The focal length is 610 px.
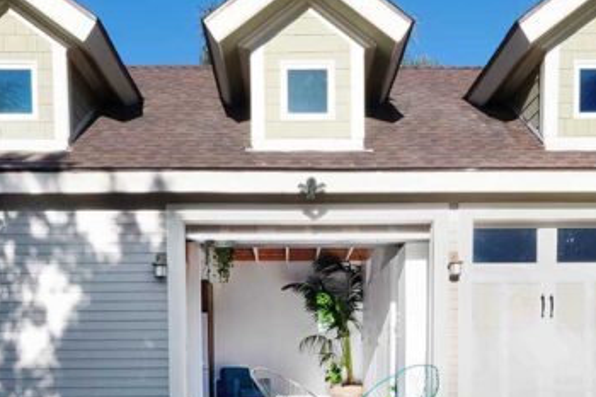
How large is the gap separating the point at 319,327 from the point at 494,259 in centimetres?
414

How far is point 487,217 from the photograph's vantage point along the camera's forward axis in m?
7.56

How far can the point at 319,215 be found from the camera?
758 cm

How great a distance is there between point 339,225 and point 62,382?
386cm

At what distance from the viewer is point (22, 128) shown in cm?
774

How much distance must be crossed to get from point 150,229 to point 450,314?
3828 millimetres

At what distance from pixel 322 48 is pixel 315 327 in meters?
5.22

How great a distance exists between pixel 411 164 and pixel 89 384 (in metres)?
4.70

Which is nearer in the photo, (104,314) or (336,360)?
(104,314)

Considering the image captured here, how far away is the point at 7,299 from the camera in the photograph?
7.36 m

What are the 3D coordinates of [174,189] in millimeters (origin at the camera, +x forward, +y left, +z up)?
(7254, 1468, 100)

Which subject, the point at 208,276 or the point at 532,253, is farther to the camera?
the point at 208,276

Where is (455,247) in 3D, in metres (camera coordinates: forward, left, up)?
(7.54, -1.95, -0.61)

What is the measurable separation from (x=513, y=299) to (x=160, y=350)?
4.41m

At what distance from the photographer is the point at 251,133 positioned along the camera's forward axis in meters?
7.99

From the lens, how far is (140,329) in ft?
24.3

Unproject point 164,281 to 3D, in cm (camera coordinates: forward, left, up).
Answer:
(742, 162, -101)

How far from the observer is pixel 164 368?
7382mm

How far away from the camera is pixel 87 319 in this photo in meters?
7.38

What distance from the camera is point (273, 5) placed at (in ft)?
25.9

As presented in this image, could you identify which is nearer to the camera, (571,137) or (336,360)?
(571,137)
